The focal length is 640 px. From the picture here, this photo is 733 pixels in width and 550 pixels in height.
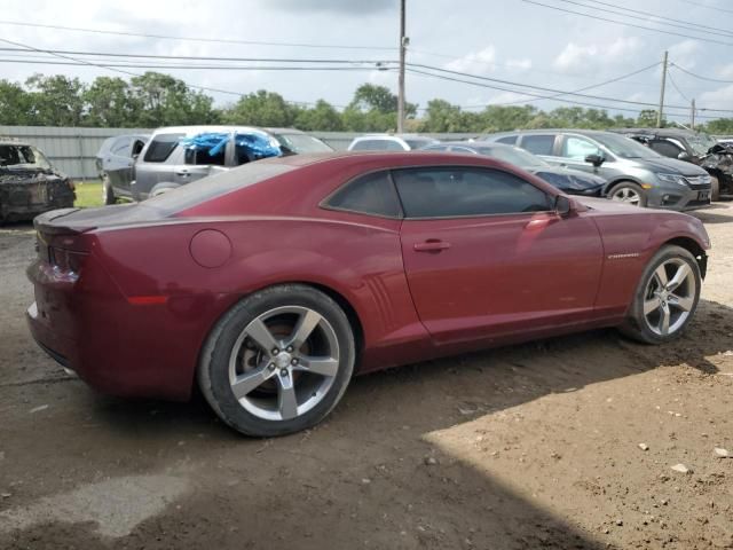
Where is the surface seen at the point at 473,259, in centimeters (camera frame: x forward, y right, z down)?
(373, 62, -9)

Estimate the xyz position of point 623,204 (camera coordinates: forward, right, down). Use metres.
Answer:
(4.90, 1.96, -0.54)

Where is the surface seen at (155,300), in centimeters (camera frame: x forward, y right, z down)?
(294, -97, 12)

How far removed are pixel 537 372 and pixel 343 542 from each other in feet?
7.05

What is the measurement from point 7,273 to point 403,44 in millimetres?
25633

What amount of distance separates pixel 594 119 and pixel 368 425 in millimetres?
69769

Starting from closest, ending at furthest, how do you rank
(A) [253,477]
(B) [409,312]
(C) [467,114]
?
(A) [253,477] → (B) [409,312] → (C) [467,114]

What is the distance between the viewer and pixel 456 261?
12.0 feet

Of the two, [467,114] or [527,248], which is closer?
[527,248]

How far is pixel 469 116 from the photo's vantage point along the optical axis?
66688 mm

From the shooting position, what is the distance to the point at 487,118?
67.8 m

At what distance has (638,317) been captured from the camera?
4551 millimetres

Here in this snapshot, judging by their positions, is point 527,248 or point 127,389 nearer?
point 127,389

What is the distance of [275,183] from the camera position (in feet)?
11.3

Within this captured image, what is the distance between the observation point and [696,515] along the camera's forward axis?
269cm

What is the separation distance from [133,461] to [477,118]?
67.4 m

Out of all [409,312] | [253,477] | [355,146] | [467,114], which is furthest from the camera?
[467,114]

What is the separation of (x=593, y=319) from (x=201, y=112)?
158 ft

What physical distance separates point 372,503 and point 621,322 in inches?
104

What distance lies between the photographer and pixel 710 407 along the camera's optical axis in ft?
12.3

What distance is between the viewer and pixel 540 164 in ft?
34.6

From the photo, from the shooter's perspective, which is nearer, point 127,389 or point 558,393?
point 127,389

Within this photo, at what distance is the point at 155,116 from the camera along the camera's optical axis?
1841 inches
